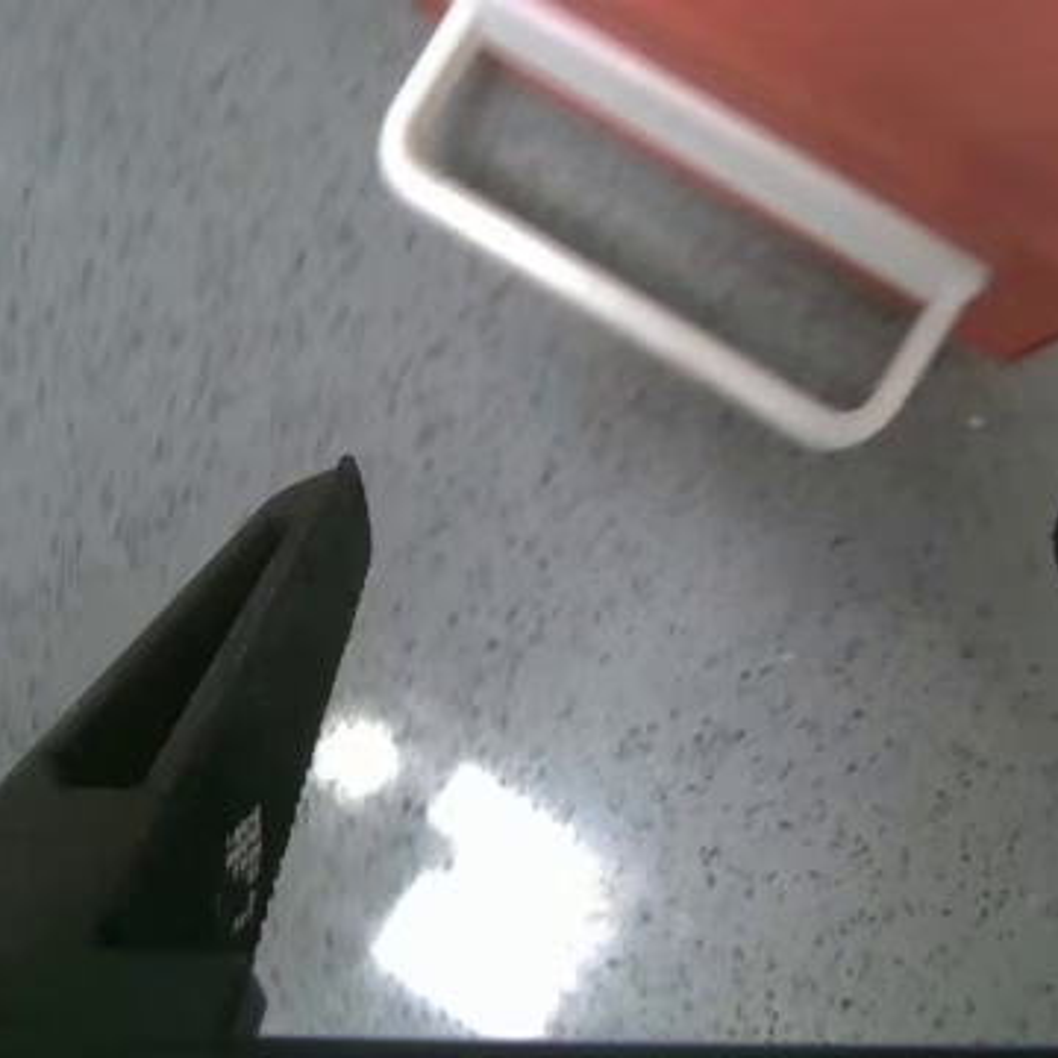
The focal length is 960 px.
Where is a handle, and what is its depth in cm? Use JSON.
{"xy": [736, 157], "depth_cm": 23.3}
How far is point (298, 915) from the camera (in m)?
0.282
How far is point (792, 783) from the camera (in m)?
0.280
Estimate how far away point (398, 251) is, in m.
0.283
